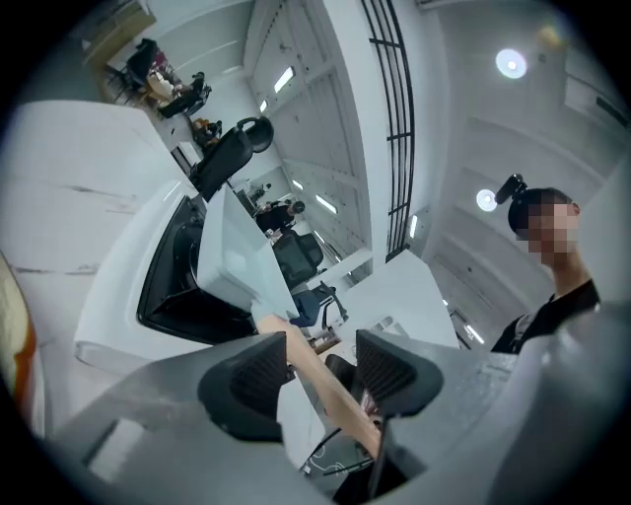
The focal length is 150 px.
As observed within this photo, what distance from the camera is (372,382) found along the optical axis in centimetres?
8.2

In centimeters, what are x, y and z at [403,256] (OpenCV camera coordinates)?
(230.8, 8.6, 369.7)

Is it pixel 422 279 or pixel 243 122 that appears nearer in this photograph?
pixel 243 122

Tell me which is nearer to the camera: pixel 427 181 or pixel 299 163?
pixel 427 181

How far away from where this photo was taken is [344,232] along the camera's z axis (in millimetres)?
4103

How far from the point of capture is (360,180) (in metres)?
2.173

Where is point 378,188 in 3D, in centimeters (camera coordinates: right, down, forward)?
(95.5, -103.7, 217.0)

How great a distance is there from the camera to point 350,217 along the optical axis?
346.9 cm

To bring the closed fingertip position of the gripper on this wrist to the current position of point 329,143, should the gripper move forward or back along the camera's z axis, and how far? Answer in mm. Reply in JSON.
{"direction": "forward", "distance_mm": 2366}

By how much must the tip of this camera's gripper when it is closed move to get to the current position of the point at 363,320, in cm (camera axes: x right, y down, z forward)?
(96.5, 138.0, 287.4)

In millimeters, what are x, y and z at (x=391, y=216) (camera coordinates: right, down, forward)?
(1615, -819, 3018)

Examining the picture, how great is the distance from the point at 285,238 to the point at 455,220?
171.50 inches

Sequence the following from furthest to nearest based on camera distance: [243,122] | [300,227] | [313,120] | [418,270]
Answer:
[300,227] → [418,270] → [313,120] → [243,122]

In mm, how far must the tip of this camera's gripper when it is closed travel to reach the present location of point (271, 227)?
2407

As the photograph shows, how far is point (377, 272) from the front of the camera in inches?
142.81

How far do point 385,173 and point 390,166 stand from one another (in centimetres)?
35.0

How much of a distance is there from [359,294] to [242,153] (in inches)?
135.80

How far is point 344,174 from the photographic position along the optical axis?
2.651 m

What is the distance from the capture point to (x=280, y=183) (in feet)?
16.115

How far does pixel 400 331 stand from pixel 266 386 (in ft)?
11.146

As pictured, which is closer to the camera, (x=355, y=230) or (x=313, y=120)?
(x=313, y=120)

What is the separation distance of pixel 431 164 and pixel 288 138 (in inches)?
149.69

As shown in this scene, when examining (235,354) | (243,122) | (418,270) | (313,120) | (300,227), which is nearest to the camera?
(235,354)

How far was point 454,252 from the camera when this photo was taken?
11.365ft

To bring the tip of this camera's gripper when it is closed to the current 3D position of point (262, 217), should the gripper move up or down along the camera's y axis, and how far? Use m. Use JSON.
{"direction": "up", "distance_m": 0.641}

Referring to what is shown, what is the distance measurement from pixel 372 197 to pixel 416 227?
275.4cm

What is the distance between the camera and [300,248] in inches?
53.70
